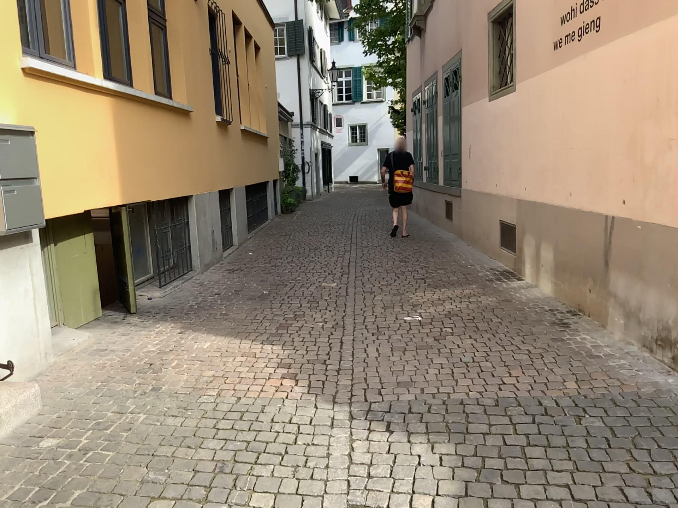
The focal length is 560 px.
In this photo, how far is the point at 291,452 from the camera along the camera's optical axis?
286cm

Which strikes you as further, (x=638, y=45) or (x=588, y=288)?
(x=588, y=288)

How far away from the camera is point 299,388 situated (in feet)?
12.0

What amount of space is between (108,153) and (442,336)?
3.17 meters

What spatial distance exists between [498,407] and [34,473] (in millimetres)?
2435

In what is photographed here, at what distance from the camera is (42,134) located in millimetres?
3996

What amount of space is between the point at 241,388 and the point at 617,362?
2.53 metres

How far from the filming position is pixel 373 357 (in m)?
4.23

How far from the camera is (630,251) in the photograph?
398 centimetres

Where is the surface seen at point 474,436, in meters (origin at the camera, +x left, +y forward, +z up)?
(-0.74, 2.95, -0.96)

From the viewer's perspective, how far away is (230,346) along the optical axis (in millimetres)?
4488

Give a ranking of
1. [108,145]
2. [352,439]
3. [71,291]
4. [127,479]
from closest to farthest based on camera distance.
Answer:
[127,479], [352,439], [71,291], [108,145]

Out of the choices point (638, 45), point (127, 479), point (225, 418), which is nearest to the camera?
point (127, 479)

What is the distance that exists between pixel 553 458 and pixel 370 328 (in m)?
2.39

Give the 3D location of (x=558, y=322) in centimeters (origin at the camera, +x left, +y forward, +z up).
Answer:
(-193, 480, -59)

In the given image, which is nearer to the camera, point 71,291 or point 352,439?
point 352,439

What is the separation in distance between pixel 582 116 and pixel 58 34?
4.15 m

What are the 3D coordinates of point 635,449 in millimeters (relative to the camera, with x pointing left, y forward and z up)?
(-1467, 2725, -950)

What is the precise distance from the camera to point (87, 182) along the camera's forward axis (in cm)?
452

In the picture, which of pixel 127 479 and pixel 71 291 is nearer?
pixel 127 479

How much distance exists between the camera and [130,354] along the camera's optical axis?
13.8 feet

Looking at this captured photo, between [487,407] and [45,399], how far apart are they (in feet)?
8.63

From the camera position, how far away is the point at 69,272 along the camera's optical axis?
4293 millimetres
